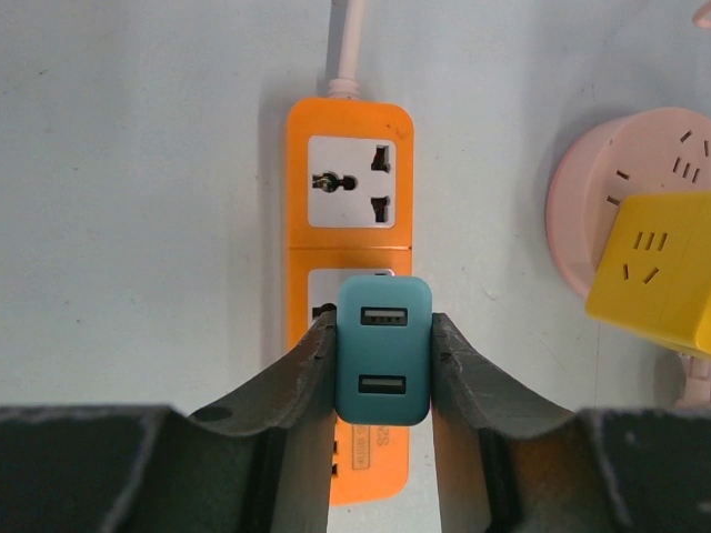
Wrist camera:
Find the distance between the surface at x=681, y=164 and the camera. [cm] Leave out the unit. 21.3
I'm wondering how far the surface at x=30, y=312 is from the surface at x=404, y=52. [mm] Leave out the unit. 187
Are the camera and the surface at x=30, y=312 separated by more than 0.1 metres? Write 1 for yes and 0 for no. 1
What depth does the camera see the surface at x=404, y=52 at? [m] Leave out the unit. 0.212
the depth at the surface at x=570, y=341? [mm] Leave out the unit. 242
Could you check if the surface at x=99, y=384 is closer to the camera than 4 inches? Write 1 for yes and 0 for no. 0
